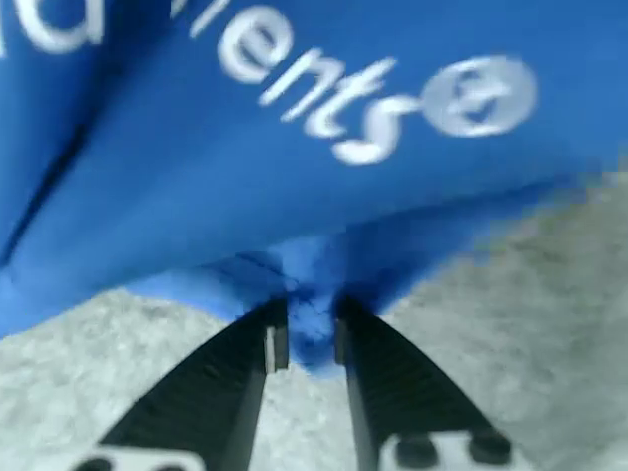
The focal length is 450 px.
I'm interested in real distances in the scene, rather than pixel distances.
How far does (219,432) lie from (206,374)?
0.019m

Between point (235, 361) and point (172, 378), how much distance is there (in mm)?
14

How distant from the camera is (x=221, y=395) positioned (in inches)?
3.69

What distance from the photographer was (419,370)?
4.00 inches

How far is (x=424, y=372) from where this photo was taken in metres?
0.101

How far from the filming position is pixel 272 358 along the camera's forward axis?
0.122 meters

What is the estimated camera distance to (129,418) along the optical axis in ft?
0.283

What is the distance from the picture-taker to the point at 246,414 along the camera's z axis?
0.321 ft

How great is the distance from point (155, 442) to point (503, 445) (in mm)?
60

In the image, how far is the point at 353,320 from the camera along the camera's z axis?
0.122 meters

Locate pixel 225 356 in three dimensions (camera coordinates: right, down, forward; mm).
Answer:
(-21, 29, 107)

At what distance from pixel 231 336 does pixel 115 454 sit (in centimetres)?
4.4

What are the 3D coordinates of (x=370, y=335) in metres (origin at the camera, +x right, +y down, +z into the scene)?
(0.014, 0.025, 0.116)

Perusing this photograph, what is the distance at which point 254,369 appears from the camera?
106 mm

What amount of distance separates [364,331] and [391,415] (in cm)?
3.1

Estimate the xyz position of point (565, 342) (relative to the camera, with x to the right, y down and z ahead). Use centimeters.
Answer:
(8.2, 3.5, 15.1)

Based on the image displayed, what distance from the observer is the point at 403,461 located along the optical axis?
0.073 meters

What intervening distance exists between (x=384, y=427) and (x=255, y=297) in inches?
2.30
